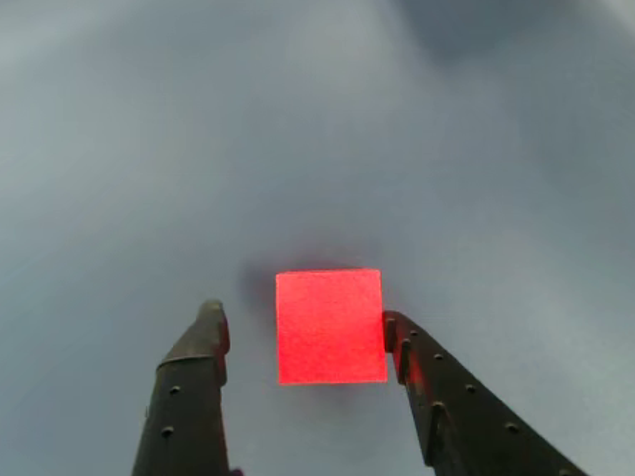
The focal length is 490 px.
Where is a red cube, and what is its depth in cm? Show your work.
Position in the image: (331, 325)
Opposite edges: (328, 271), (332, 384)
Apparent size = sqrt((332 - 328)^2 + (384 - 271)^2) = 113 px
Physical size: about 3.4 cm
Distance from the camera = focal length * physical size / apparent size = 490 * 3.4 / 113 = 14.7 cm
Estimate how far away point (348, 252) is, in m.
0.193
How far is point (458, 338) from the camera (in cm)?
18.7
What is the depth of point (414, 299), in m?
0.190
